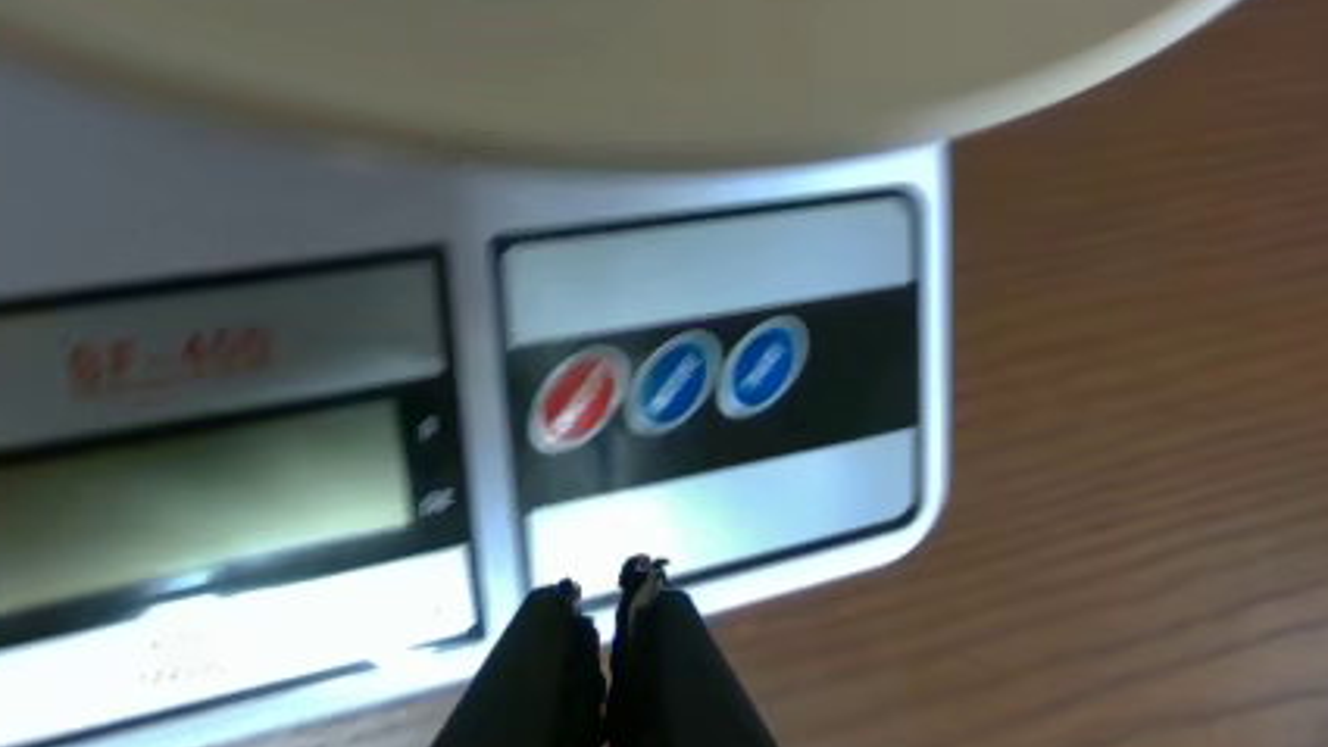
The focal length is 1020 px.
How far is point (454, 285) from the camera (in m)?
0.132
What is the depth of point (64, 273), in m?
0.115
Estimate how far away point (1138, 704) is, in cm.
20.4
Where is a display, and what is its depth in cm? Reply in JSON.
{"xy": [129, 514], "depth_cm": 12.1}
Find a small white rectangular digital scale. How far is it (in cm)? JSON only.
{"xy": [242, 395], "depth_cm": 12.4}
